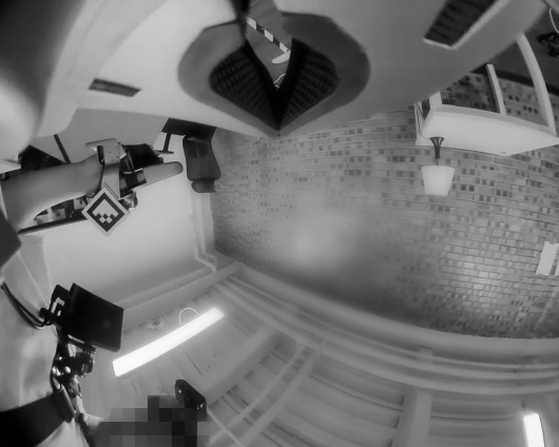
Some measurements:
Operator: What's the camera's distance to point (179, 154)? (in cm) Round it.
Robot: 213
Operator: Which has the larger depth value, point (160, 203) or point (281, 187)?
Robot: point (160, 203)
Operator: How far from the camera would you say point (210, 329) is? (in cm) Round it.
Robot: 185
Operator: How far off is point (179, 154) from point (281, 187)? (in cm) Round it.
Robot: 174
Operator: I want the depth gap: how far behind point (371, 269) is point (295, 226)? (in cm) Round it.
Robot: 43
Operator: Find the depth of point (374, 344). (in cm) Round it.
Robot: 113
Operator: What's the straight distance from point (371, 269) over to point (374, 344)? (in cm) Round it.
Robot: 73
